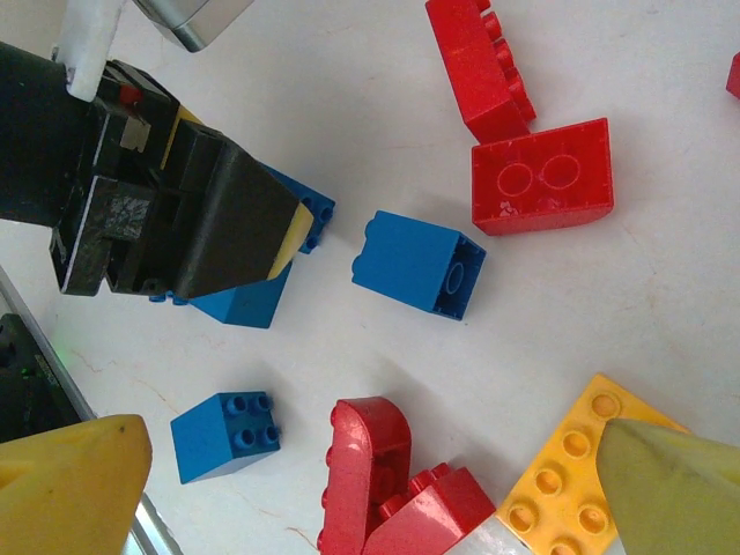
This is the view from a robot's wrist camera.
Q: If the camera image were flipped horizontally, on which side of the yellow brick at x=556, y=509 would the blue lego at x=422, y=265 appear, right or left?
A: Right.
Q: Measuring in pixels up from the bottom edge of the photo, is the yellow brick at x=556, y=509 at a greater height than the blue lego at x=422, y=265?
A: No.
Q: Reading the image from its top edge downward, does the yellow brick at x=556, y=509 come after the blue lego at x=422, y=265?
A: Yes.
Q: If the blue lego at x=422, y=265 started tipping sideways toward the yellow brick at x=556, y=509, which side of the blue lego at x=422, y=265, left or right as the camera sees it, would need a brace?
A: Right.
